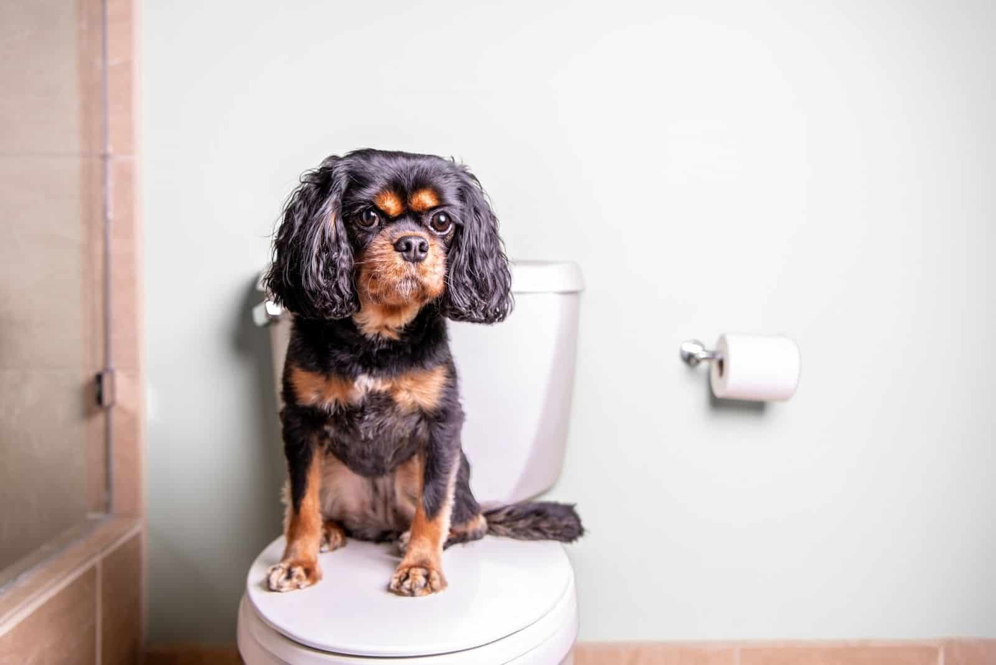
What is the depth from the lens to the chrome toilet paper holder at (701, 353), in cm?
140.8
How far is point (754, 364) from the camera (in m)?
1.294
